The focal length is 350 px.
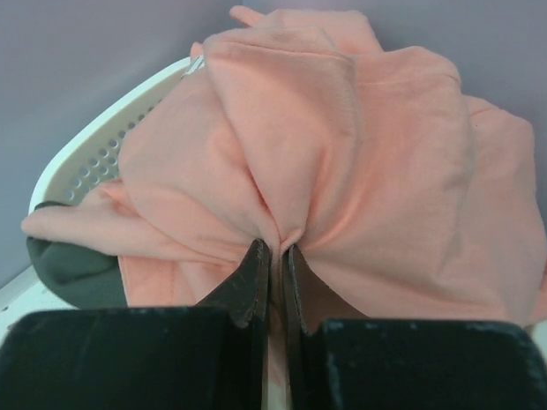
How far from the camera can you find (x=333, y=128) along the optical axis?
0.139 m

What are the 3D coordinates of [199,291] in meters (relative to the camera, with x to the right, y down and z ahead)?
(-0.032, 0.037, 0.149)

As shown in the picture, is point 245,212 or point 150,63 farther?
point 150,63

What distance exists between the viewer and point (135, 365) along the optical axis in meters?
0.031

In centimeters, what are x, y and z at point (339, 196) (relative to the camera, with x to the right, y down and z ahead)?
(2.5, -0.3, 13.2)

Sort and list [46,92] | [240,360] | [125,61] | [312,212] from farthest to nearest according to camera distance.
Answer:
[125,61] → [46,92] → [312,212] → [240,360]

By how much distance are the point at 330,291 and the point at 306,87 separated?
87 millimetres

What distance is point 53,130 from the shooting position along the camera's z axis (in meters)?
0.290

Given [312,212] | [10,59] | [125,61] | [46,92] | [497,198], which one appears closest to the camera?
[312,212]

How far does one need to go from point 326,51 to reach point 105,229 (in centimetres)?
14.2

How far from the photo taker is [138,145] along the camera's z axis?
0.613ft

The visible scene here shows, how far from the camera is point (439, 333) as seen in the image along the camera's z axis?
32 mm

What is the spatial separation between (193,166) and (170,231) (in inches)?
1.24

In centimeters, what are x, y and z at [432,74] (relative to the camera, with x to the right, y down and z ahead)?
(7.7, -6.3, 16.5)

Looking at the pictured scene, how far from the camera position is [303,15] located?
219 mm

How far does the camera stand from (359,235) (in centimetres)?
13.3

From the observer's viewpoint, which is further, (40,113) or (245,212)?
(40,113)

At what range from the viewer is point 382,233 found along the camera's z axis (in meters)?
0.134

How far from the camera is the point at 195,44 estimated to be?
0.938 ft

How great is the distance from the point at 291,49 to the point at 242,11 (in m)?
0.166

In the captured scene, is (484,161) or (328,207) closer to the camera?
(328,207)

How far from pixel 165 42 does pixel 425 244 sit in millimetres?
285

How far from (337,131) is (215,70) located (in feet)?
0.188
